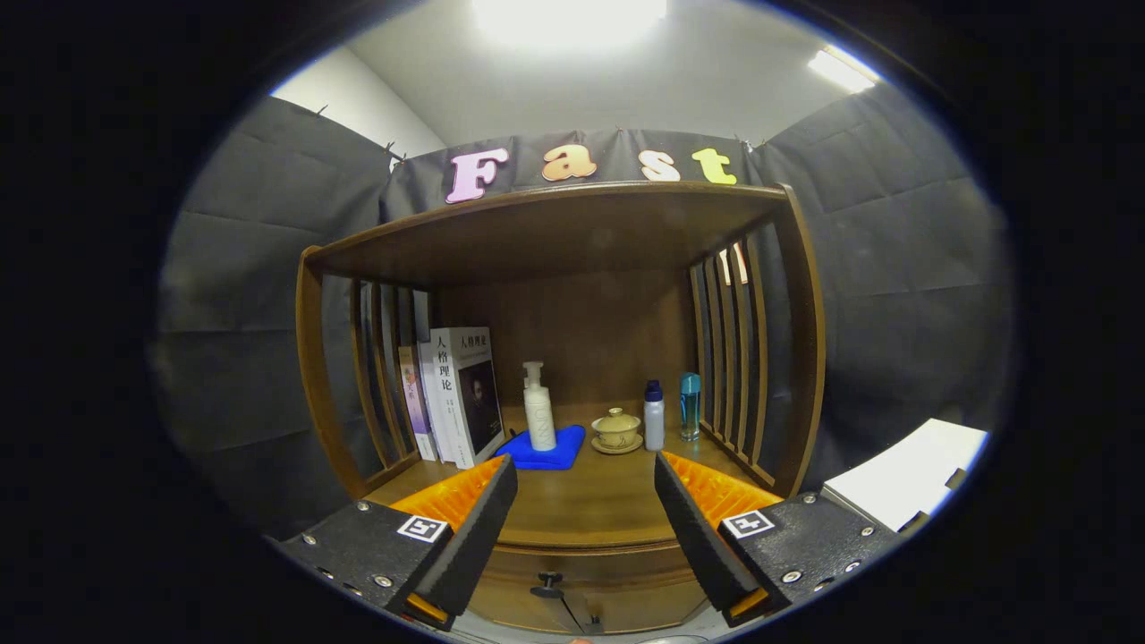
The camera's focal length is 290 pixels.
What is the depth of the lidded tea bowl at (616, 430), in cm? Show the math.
Actual size ≈ 7.1 cm
Opposite edges: (594, 431), (639, 431)
Size in pixels = 639 - 594 = 45 px
Depth = focal length · actual size / size in pixels = 290 · 7.1 / 45 = 45.8 cm
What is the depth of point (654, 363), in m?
0.547
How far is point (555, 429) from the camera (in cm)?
56.3
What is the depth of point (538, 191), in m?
0.216
